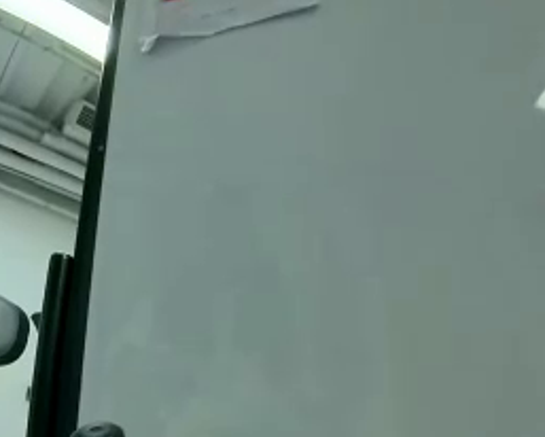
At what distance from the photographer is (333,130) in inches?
9.87

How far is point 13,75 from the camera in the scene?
1547 mm

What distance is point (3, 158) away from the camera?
1.598 m

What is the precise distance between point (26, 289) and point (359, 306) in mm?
2269

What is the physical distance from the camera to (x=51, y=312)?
190 millimetres

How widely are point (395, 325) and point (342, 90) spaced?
0.177 meters

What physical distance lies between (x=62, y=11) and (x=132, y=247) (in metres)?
1.551

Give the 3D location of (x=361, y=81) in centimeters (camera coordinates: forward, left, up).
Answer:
(27.3, -7.4, 10.6)

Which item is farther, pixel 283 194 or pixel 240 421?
pixel 283 194

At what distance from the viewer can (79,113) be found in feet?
5.695

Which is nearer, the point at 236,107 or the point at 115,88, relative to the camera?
the point at 236,107

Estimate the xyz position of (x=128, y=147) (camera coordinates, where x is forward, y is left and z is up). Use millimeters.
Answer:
(275, 123, 69)

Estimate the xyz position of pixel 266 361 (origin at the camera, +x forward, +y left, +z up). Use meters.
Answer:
(0.176, -0.001, -0.078)

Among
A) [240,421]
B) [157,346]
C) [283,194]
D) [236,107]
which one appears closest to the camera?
[240,421]

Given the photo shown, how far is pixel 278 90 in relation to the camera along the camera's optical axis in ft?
0.917

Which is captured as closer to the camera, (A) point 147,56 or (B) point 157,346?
(B) point 157,346

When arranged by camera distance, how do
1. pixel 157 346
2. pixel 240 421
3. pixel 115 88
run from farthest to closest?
1. pixel 115 88
2. pixel 157 346
3. pixel 240 421

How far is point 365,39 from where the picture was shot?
0.980 ft

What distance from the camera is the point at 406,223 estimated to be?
0.211 metres

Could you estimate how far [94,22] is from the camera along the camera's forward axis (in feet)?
4.118

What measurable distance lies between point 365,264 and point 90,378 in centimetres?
19.0

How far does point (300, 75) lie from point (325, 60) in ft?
0.091

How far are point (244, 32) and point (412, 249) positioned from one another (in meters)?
0.259
